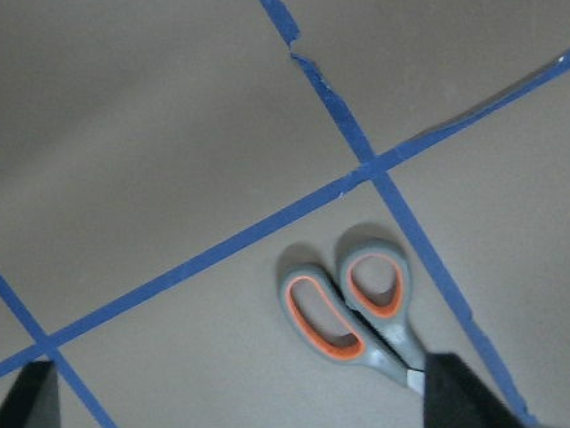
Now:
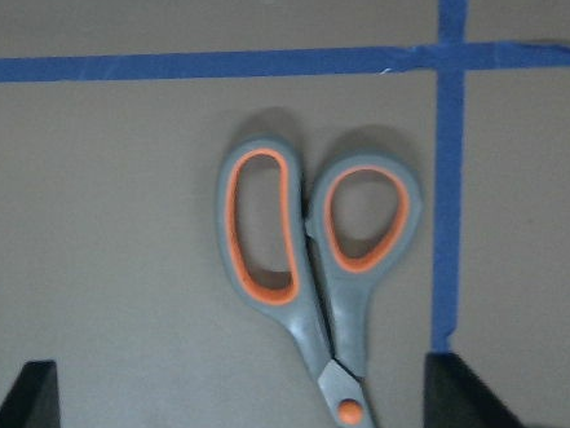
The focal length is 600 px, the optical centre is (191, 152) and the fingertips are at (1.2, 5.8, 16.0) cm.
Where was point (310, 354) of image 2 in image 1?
[393, 372]
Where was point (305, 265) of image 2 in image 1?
[359, 325]
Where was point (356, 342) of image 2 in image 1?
[415, 351]
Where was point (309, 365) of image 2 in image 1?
[396, 379]
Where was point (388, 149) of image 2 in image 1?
[369, 237]
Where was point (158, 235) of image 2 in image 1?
[264, 350]
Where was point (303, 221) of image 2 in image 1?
[343, 303]
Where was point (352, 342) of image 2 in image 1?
[413, 353]
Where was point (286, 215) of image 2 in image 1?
[331, 305]
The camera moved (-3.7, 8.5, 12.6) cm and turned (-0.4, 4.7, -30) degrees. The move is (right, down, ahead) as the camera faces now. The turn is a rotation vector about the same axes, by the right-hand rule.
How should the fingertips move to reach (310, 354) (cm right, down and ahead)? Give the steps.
In image 1: (393, 372)
Lens distortion: small
Without the rotation = (393, 372) rotated by (0.4, -4.7, 30) degrees = (209, 422)
Disparity in x = 209 - 310 = -101 px
Pixels from centre = 209 - 191 = 18 px
Depth = (focal length · move right - pixels from centre · move ahead) / disparity = (600 · (-3.7) - 18 · 12.6) / (-101) = (-2220 - 226.8) / (-101) = -2446.8 / (-101) = 24.2 cm
Right of the camera = (x - centre x) · depth / focal length = (310 - 191) · 24.2 / 600 = 4.8 cm
Down from the camera = (y - centre y) · depth / focal length = (354 - 152) · 24.2 / 600 = 8.1 cm
Offset = (right, down, depth) - fingertips = (4.8, 8.1, 24.2) - (1.2, 5.8, 16.0) = (3.6, 2.3, 8.2) cm
If I closed now, would that point be between the fingertips? no
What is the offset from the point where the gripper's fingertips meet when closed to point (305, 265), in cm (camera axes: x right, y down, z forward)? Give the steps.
In image 1: (359, 325)
Lens distortion: small
Without the rotation = (359, 325) rotated by (0.4, -4.7, 30) degrees = (203, 366)
Disparity in x = 203 - 305 = -102 px
Pixels from centre = 203 - 191 = 12 px
Depth = (focal length · move right - pixels from centre · move ahead) / disparity = (600 · (-3.7) - 12 · 12.6) / (-102) = (-2220 - 151.2) / (-102) = -2371.2 / (-102) = 23.2 cm
Right of the camera = (x - centre x) · depth / focal length = (305 - 191) · 23.2 / 600 = 4.4 cm
Down from the camera = (y - centre y) · depth / focal length = (265 - 152) · 23.2 / 600 = 4.4 cm
Offset = (right, down, depth) - fingertips = (4.4, 4.4, 23.2) - (1.2, 5.8, 16.0) = (3.2, -1.4, 7.2) cm
If I closed now, would that point be between the fingertips? no
